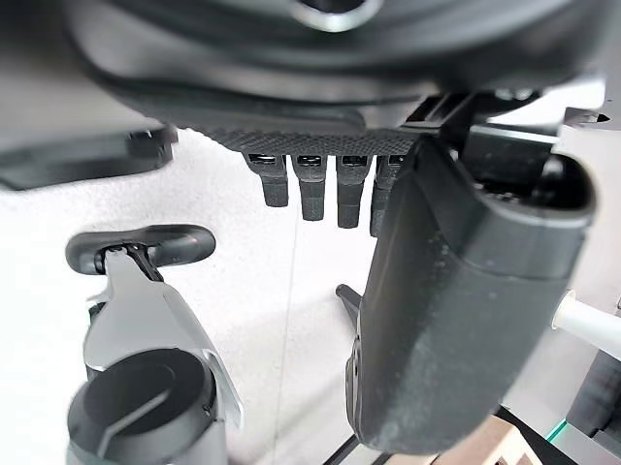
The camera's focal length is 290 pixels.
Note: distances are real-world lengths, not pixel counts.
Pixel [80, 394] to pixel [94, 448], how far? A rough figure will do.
Approx. 0.04 m.

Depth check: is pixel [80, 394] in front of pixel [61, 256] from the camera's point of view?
Yes.

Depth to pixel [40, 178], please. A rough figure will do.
Approx. 0.18 m.

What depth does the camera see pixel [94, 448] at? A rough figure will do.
Approx. 0.18 m.

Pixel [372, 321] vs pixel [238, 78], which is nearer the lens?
Pixel [238, 78].

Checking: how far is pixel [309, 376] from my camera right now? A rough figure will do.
Approx. 0.76 m.

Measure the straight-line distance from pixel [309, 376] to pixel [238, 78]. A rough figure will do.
Approx. 0.80 m.

